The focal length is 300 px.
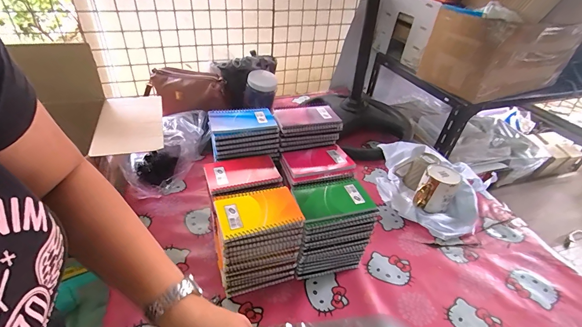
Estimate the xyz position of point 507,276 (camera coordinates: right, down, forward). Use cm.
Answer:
(43.2, 22.6, 62.8)

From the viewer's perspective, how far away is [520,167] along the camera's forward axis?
1.138 meters

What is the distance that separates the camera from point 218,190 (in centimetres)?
52.7

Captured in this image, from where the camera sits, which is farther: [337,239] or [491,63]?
[491,63]

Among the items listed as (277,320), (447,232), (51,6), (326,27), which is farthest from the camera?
(326,27)

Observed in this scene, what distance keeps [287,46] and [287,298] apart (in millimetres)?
897

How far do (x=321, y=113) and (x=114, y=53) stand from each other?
0.713 m

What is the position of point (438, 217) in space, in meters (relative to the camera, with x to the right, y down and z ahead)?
(0.342, 0.127, 0.726)

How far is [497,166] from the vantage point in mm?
1127

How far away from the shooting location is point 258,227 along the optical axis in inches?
18.36

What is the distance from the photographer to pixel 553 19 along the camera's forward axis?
0.850 meters

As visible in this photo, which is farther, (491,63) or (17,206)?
(491,63)

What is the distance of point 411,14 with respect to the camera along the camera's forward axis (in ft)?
3.379

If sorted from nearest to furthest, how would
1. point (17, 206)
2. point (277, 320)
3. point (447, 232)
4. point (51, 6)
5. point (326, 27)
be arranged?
point (17, 206), point (277, 320), point (447, 232), point (51, 6), point (326, 27)

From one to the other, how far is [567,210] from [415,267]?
96.1cm

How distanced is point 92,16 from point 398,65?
101.4cm

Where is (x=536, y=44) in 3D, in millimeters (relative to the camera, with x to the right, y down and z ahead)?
(656, -318, 853)

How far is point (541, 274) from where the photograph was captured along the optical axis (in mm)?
637

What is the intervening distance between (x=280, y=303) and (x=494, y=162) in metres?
0.960

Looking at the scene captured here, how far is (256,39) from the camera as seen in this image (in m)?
1.081

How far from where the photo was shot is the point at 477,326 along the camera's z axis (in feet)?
1.776

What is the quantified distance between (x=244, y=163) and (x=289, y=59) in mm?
697

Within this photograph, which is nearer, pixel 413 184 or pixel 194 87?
pixel 413 184
